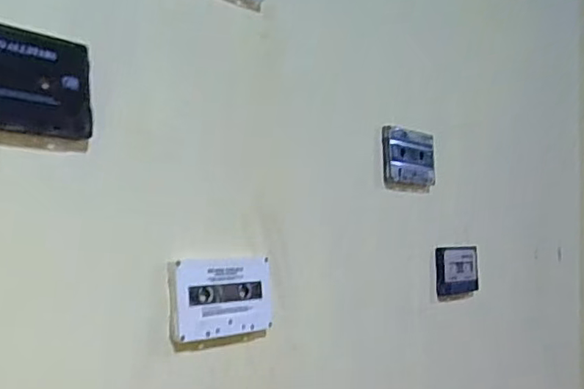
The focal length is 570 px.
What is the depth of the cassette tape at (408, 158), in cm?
69.0
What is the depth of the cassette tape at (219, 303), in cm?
47.8
